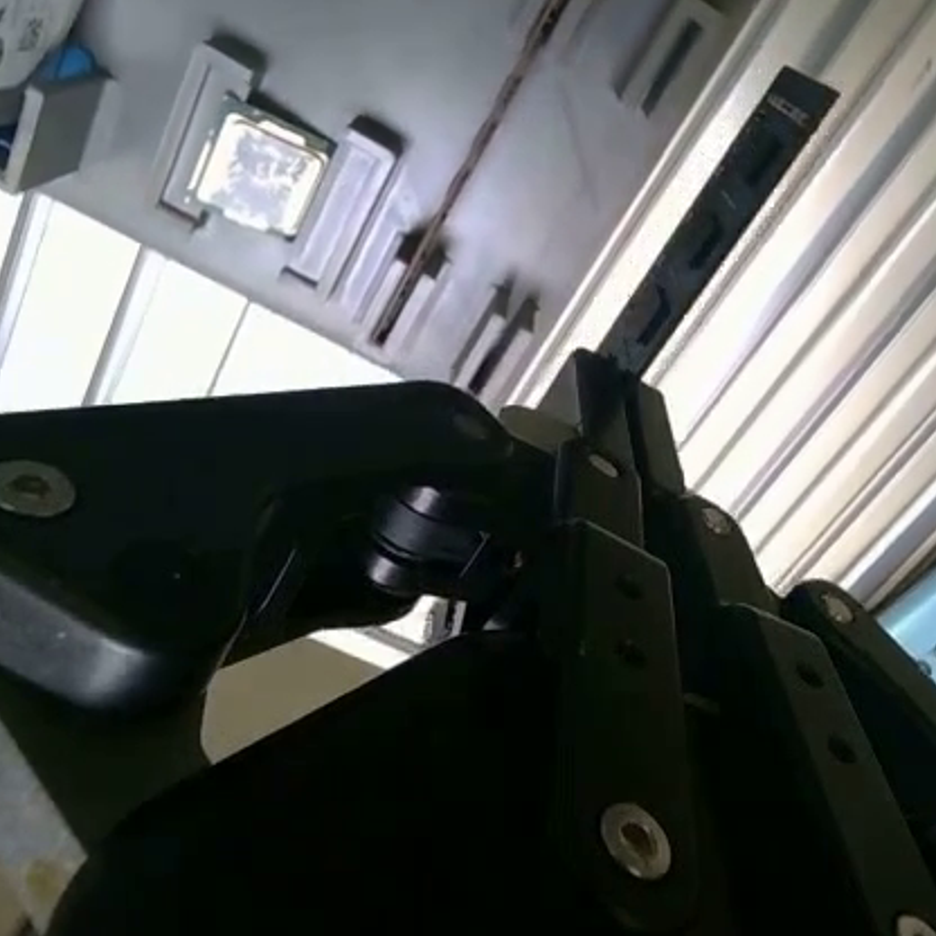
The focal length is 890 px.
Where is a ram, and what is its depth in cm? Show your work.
Position in the image: (723, 228)
Edges: (621, 360), (812, 79)
Apparent span = √((812 - 621)² + (360 - 79)²) = 340 px
Real span ≈ 5.5 cm
Depth = focal length × real span / apparent span = 890 × 5.5 / 340 = 14.4 cm
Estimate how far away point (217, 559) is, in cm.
7.5
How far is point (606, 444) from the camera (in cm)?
12.6
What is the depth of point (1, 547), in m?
0.065
